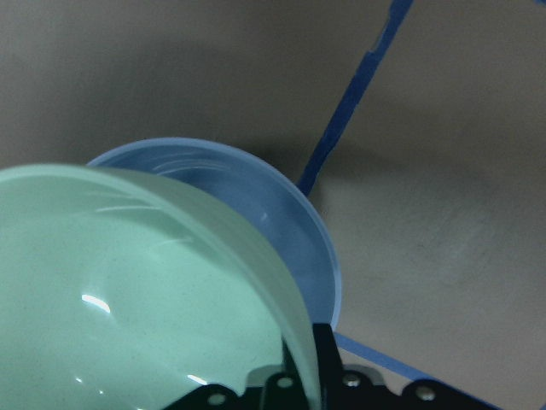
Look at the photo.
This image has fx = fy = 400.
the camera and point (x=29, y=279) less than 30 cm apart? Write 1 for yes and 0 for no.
1

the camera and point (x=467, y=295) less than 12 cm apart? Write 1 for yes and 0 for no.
0

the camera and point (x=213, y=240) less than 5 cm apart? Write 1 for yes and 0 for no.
0

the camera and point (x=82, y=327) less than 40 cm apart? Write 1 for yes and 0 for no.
1

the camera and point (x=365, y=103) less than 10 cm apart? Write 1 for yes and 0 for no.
0

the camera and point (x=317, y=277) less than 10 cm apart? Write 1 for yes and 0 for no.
0

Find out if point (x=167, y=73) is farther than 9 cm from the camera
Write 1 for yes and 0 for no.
1

